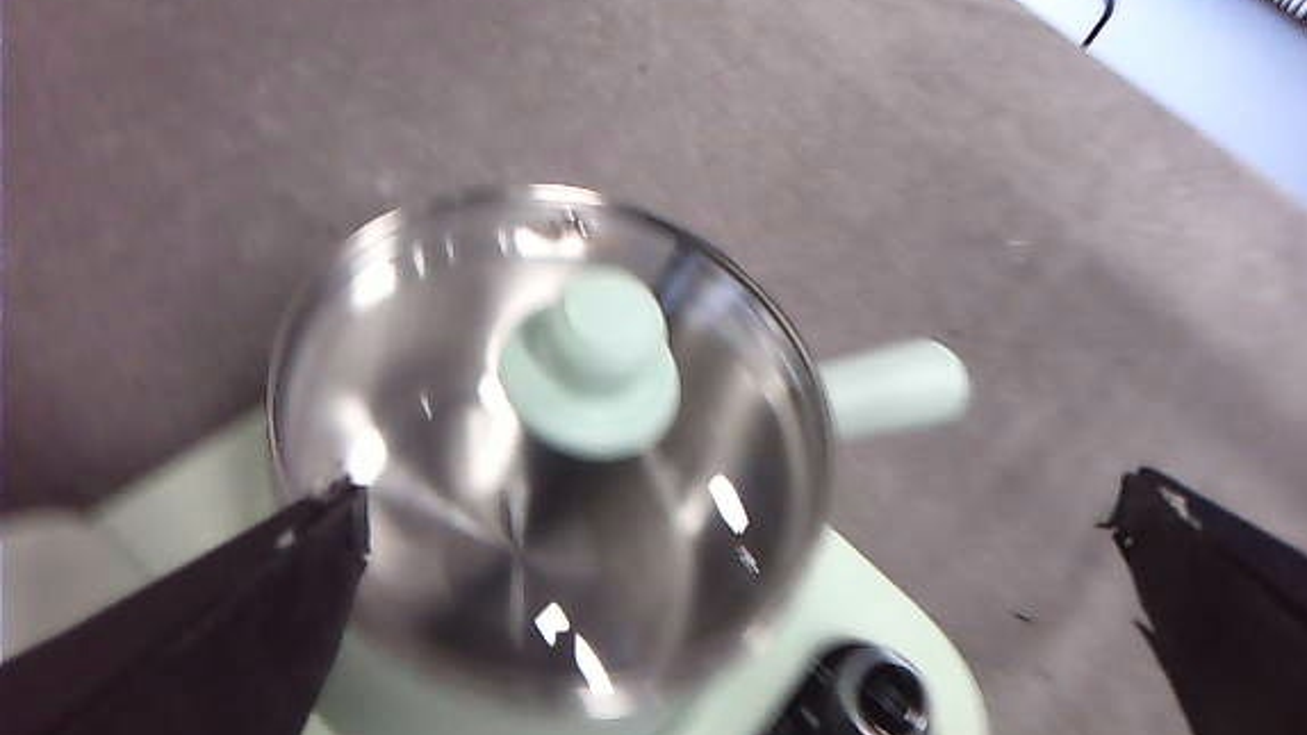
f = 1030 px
width of the lid? Round it.
Around 15 cm across.
Compute the depth of the lid in camera coordinates. Round it.
Close to 27 cm.
